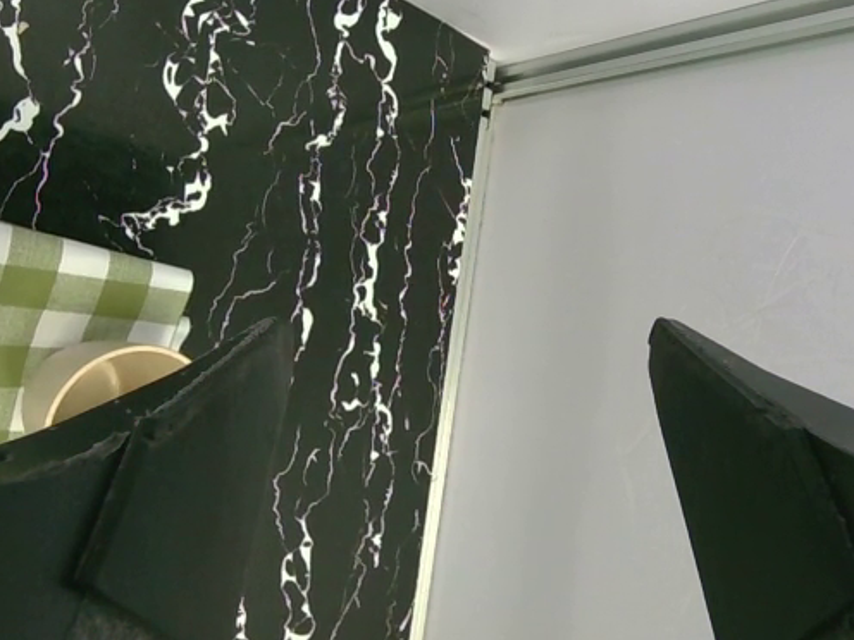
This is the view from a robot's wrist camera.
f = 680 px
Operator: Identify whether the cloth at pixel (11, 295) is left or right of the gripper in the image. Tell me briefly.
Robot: left
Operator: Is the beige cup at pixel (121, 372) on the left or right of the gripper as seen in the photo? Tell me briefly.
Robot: Left.
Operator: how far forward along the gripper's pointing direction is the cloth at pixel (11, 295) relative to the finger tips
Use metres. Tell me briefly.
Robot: Roughly 0.131 m.
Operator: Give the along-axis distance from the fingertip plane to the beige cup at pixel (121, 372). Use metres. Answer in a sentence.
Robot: That'd be 0.119 m.
